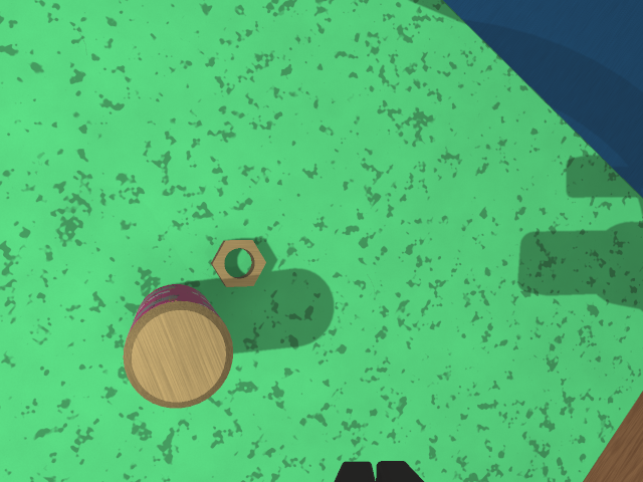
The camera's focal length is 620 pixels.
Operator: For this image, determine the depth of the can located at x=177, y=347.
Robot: 30.4cm
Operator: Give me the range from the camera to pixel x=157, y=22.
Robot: 43.1cm
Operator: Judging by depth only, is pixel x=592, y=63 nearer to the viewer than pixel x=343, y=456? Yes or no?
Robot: No
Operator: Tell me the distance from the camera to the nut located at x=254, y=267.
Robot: 43.0cm
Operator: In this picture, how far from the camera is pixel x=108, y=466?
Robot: 42.3cm
